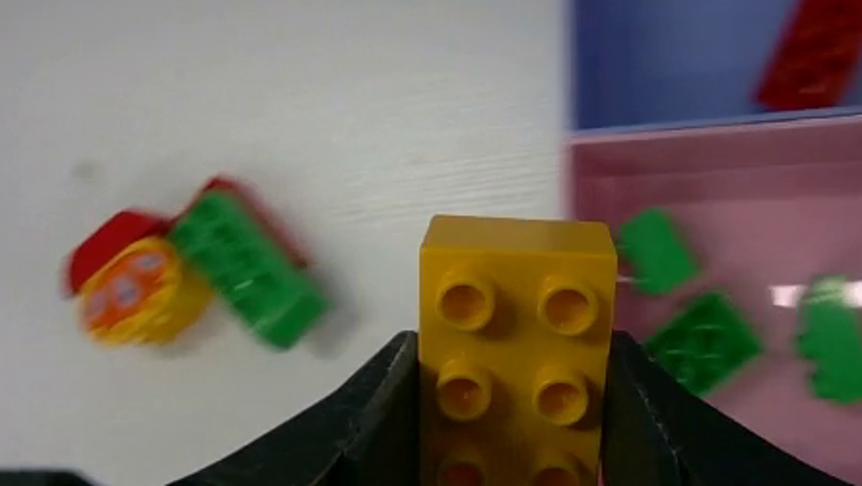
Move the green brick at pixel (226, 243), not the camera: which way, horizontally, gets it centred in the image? right
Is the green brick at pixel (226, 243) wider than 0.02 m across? yes
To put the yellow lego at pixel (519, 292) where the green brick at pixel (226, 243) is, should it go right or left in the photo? left
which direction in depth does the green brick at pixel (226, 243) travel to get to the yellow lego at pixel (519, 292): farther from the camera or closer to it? closer
